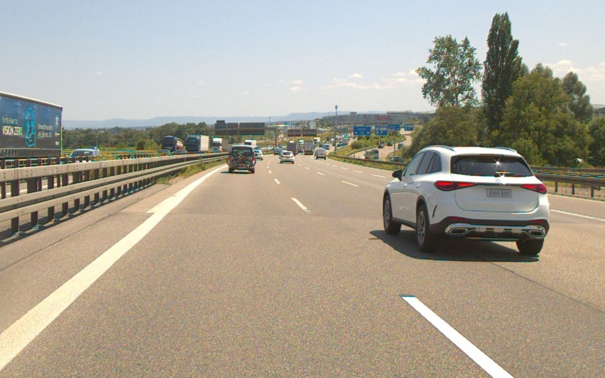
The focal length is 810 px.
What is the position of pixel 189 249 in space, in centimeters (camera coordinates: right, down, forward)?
(-174, 88, 1241)

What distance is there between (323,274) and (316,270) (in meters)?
0.26

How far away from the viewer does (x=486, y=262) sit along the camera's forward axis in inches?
460

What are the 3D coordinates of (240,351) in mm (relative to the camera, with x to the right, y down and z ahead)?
(-475, 1177, 6209)

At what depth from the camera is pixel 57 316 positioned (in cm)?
736

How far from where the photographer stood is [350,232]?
15.5m

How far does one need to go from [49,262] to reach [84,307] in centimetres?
314

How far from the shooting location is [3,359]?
19.0ft

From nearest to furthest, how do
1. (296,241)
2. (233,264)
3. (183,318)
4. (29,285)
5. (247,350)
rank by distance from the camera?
(247,350), (183,318), (29,285), (233,264), (296,241)

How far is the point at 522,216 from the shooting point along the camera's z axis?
1100 centimetres

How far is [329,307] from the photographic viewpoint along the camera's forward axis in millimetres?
8090

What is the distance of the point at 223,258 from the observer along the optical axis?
37.7 ft

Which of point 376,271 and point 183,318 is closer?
point 183,318

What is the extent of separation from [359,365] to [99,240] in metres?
8.30

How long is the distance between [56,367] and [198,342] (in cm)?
124

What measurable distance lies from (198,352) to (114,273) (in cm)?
406

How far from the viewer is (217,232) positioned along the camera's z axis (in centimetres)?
1494

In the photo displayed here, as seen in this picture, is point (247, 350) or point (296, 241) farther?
point (296, 241)

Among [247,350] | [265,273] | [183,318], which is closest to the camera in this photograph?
[247,350]

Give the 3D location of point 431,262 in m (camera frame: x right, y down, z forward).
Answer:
(1.81, 0.98, 11.62)

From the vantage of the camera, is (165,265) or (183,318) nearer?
(183,318)

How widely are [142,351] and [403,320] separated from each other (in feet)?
8.29

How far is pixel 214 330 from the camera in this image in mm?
6904
